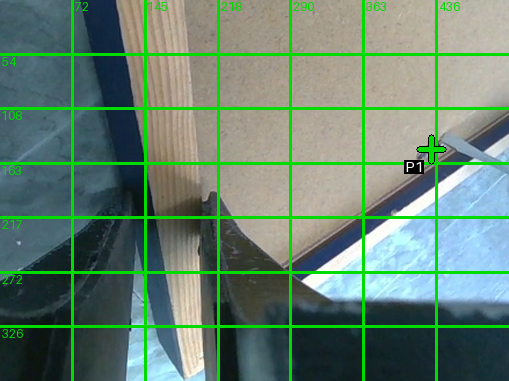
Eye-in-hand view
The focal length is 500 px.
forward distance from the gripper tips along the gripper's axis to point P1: 7 cm
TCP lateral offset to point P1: 12 cm to the right
